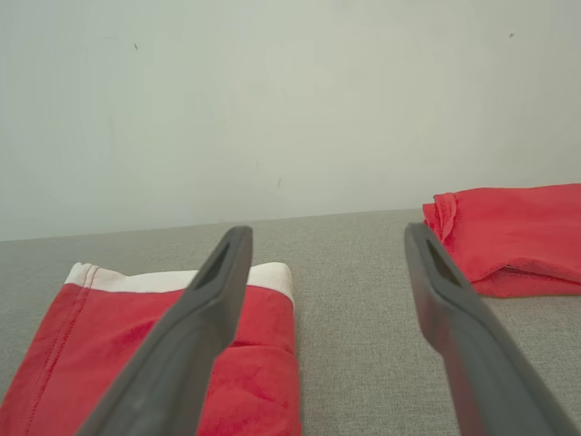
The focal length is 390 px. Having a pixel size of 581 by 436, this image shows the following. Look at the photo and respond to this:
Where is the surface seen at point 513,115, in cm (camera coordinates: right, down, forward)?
(35.6, -16.5, 57.5)

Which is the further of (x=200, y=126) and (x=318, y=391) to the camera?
(x=200, y=126)

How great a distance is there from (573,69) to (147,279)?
0.648 m

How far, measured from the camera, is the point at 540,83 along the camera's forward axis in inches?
21.65

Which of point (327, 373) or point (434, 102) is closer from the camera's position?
point (327, 373)

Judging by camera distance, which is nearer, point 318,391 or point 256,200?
point 318,391

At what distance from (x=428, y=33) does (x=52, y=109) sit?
2.079 ft

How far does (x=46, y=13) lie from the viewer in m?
0.647

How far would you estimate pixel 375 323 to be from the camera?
11.76 inches

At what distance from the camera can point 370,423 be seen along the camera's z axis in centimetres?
22.7

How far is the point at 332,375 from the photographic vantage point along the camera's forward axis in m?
0.263

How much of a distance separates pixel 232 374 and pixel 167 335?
170mm

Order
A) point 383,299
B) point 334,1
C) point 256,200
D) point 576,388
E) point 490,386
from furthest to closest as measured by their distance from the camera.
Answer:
point 256,200 → point 334,1 → point 383,299 → point 576,388 → point 490,386

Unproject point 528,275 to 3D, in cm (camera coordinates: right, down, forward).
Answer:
(19.6, 4.8, 29.4)

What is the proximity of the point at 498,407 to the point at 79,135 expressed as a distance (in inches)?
31.09

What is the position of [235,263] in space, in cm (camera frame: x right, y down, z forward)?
(-1.3, 1.1, 9.9)

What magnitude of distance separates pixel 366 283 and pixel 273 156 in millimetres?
376

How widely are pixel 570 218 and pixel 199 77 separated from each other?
0.560 metres

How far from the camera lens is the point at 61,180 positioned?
0.758 metres

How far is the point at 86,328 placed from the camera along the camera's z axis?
27.0cm

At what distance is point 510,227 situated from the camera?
33.8cm

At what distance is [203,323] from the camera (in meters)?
0.081

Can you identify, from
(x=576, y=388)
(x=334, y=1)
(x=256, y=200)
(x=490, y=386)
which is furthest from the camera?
(x=256, y=200)
